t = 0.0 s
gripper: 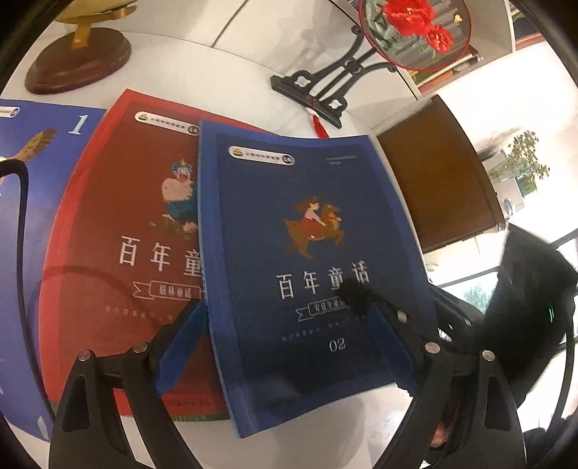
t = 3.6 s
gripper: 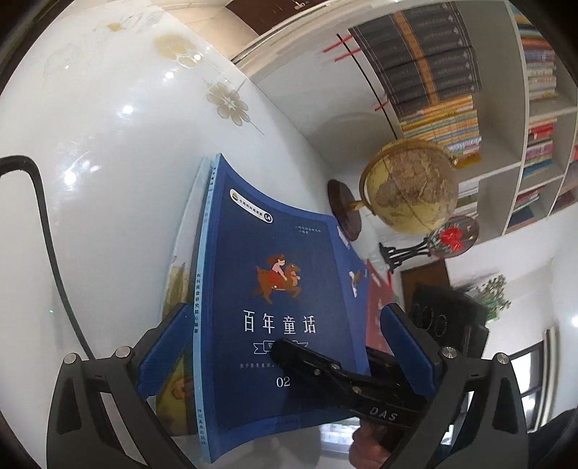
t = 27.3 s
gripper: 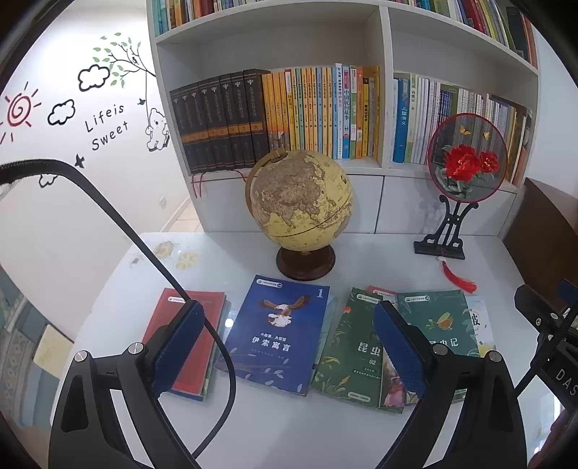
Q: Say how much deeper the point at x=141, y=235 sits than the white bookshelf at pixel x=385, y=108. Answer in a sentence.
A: That's about 32.7 cm.
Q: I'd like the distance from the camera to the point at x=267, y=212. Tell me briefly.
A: Somewhere near 35.7 cm.
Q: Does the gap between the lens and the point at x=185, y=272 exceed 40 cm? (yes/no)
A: Yes
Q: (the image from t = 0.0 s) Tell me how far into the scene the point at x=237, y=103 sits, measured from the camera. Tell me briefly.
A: 21.9 cm or so.
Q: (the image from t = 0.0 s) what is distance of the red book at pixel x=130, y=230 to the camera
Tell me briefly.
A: Looks like 10.3 cm.
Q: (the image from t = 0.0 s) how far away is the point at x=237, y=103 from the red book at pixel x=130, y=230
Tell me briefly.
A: Estimated: 19.6 cm.
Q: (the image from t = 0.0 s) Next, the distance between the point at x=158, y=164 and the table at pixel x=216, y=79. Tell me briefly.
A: ~17.3 cm
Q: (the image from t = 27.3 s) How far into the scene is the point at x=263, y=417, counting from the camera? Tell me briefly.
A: Maybe 27.2 cm.
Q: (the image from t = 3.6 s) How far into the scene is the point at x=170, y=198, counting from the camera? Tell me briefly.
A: Approximately 14.8 cm.
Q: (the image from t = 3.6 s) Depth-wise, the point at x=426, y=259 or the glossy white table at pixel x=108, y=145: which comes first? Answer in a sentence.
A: The glossy white table at pixel x=108, y=145 is closest.
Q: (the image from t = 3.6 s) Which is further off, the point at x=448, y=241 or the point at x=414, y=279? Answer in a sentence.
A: The point at x=414, y=279 is the more distant one.
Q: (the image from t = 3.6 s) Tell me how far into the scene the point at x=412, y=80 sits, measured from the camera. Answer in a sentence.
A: The camera is 28.1 cm from the point at x=412, y=80.
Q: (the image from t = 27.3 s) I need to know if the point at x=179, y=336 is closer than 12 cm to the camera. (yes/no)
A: Yes
